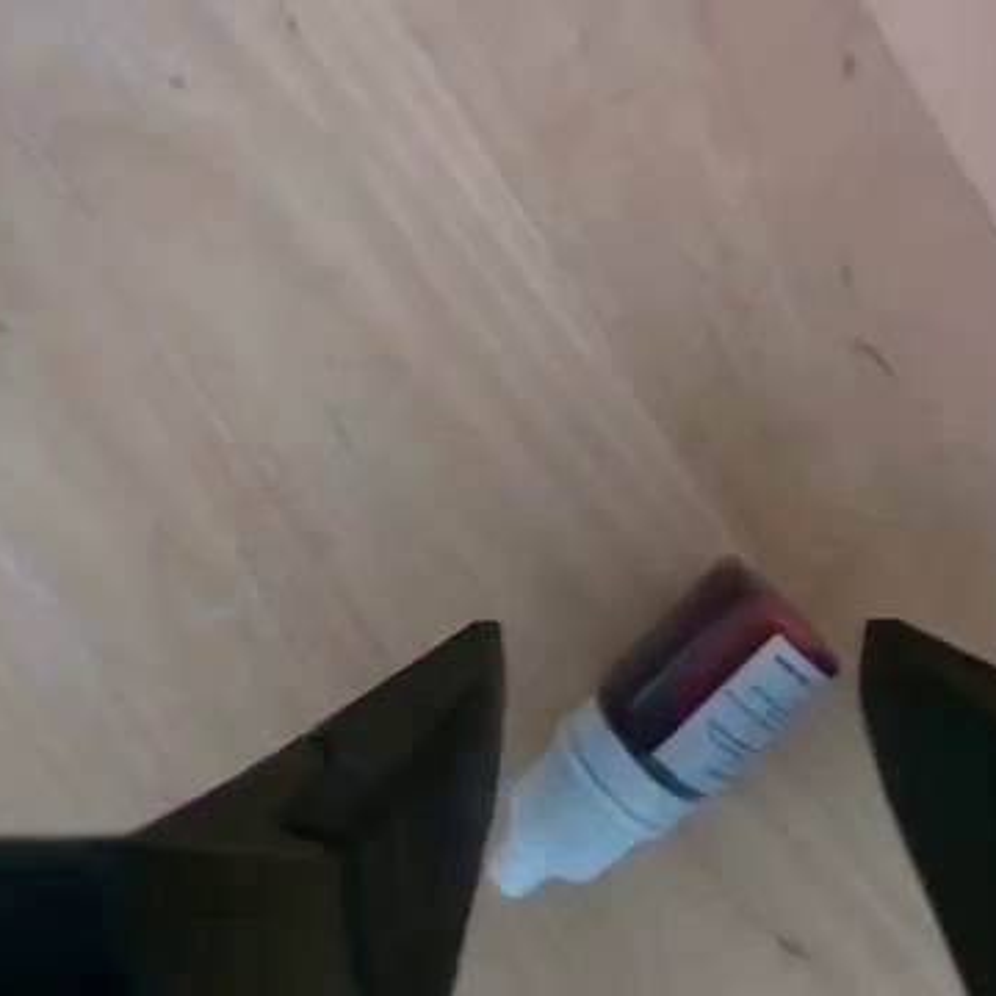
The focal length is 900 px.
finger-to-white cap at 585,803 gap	2.1 centimetres
